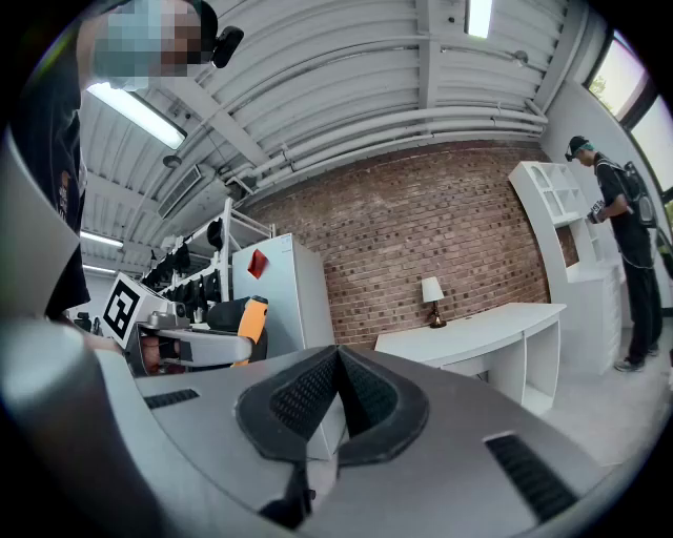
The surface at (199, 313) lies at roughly 1.20 m from the camera.
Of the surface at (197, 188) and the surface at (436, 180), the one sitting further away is the surface at (197, 188).
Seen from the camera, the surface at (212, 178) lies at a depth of 1.54 m.
